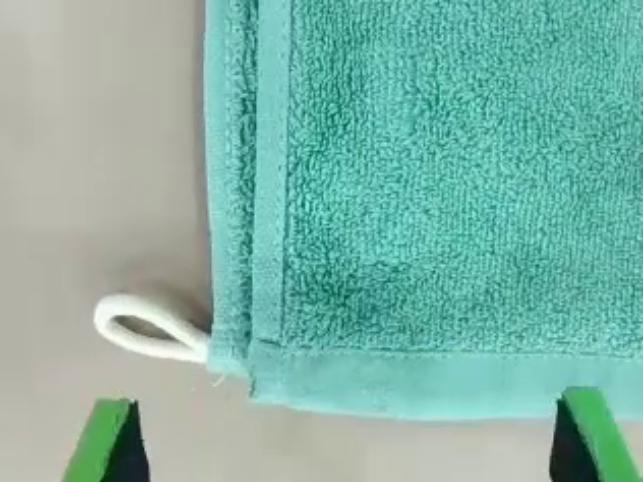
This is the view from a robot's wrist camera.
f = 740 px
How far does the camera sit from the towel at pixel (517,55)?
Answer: From the lens, the towel at pixel (517,55) is about 17.6 centimeters away.
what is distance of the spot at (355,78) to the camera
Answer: The estimated depth of the spot at (355,78) from the camera is 17.4 centimeters.
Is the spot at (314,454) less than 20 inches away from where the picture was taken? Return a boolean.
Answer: true
